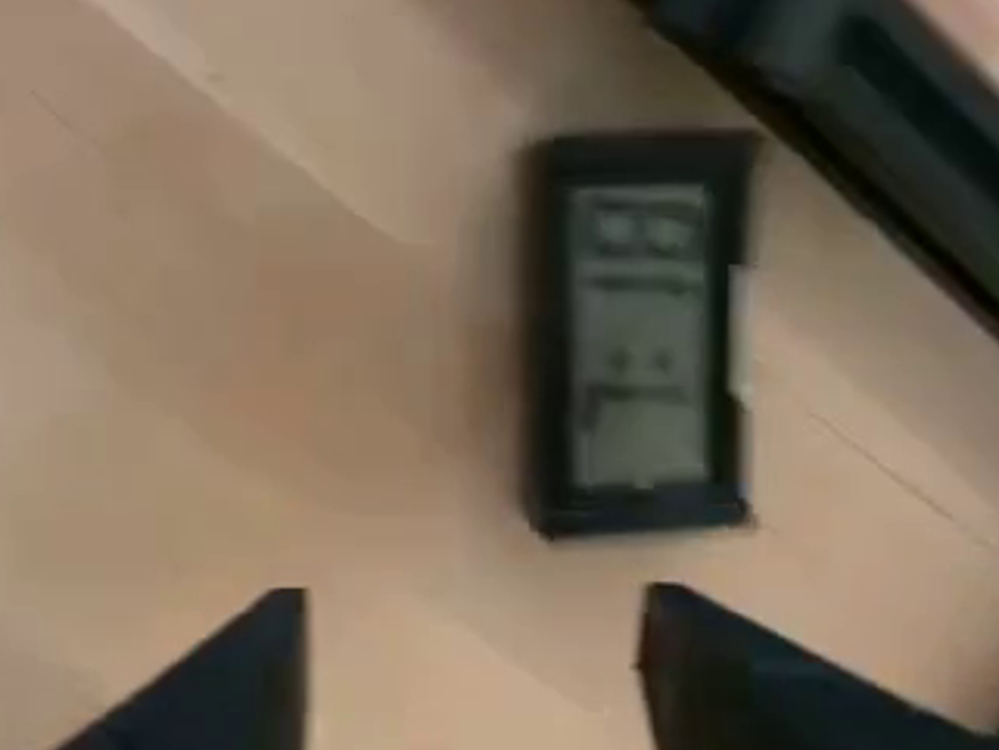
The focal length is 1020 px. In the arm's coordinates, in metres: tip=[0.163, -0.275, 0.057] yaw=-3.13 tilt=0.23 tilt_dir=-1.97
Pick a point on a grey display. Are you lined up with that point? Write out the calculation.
Grey display: at (642, 381)
Where the gripper would land: (424, 513)
Offset right in the image: about 0.034 m
Offset up in the image: about 0.024 m
Image right, in the arm's axes = (cos(yaw), sin(yaw)) = (cos(-3.13), sin(-3.13)) = (-1.000, -0.012)
Image up, in the arm's axes = (-sin(yaw), cos(yaw)) = (0.012, -1.000)
Move = offset right * image right + offset up * image up = 0.034 * (-1.000, -0.012) + 0.024 * (0.012, -1.000) = (-0.034, -0.024) m
New position = tip + move = (0.163, -0.275) + (-0.034, -0.024) = (0.129, -0.299) m
Length of the move = sqrt((-0.034)^2 + (-0.024)^2) = 0.042 m
Lined up (within 0.02 m)? 0.042 >= 0.02, so no
